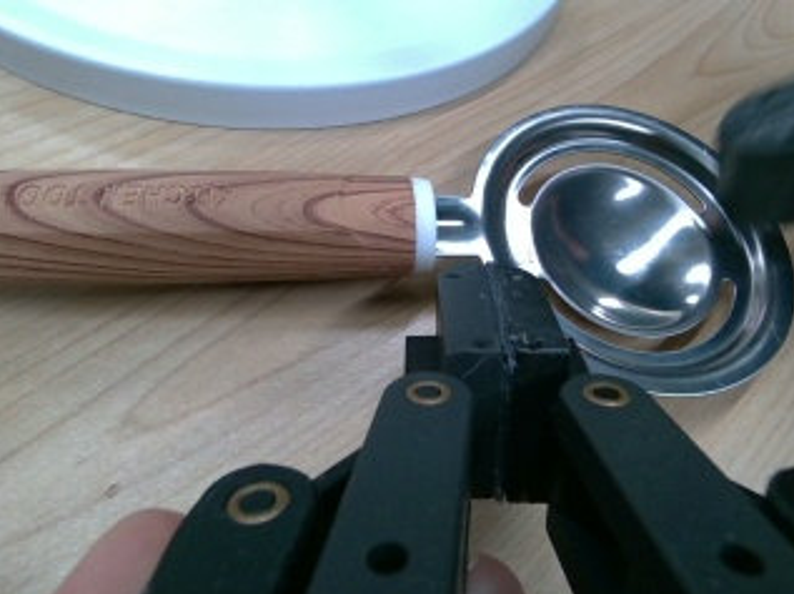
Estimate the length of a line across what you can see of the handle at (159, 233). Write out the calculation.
Actual size ≈ 2.0 cm
Opposite edges: (159, 171), (159, 281)
Apparent size = 281 - 171 = 110 px
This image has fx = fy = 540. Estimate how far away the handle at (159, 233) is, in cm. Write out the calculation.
Depth = focal length × actual size / apparent size = 540 × 2.0 / 110 = 9.8 cm
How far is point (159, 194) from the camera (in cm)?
9.5
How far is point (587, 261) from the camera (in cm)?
11.1
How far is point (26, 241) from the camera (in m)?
0.09
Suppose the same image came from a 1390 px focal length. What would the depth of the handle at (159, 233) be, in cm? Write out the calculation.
Depth = focal length × actual size / apparent size = 1390 × 2.0 / 110 = 25.3 cm
